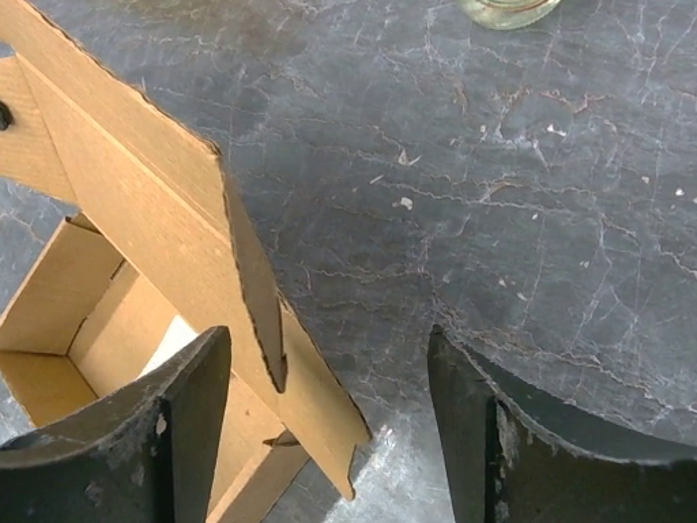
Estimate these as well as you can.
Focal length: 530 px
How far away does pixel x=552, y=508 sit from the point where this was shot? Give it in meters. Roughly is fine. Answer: About 0.07 m.
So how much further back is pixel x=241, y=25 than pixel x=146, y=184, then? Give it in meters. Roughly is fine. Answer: About 0.19 m.
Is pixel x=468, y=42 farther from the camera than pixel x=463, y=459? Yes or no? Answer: Yes.
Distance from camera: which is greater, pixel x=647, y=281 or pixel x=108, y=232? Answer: Pixel x=108, y=232.
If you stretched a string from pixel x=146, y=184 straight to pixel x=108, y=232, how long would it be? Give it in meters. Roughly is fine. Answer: About 0.10 m.
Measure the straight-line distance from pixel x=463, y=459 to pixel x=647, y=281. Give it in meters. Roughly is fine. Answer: About 0.14 m.
